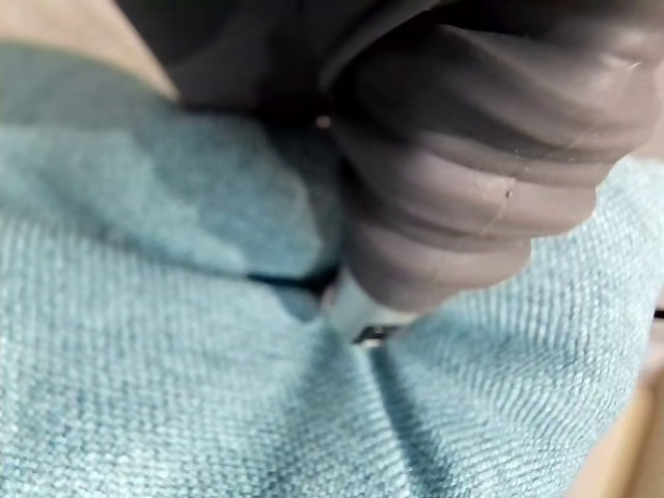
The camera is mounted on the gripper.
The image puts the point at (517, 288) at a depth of seven centimetres.
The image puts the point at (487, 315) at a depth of eight centimetres.
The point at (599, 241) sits seven centimetres from the camera.
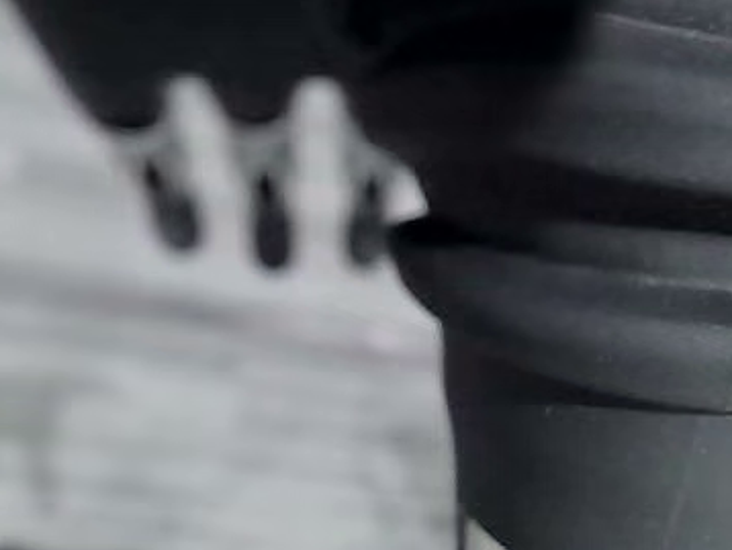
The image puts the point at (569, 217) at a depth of seven centimetres.
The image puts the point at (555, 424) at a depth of nine centimetres.
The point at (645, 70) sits seven centimetres from the camera.
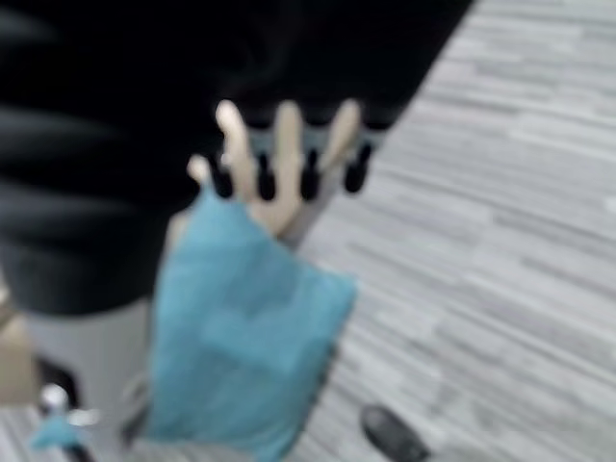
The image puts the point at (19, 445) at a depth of seventy-three centimetres.
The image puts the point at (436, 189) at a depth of sixty-seven centimetres.
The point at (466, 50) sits eighty-two centimetres from the camera.
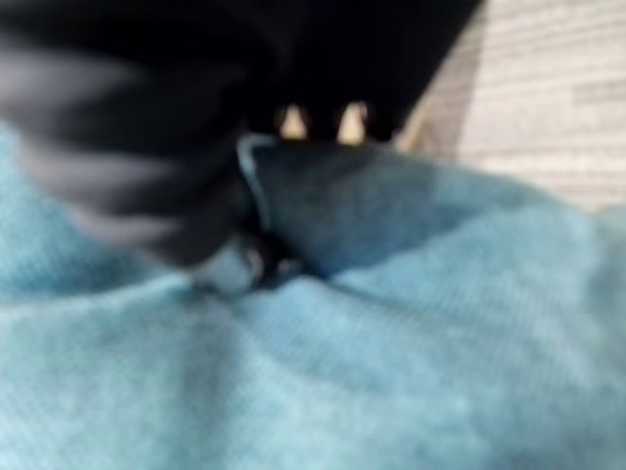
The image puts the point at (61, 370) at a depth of seven centimetres.
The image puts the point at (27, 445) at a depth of six centimetres.
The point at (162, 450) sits seven centimetres from the camera.
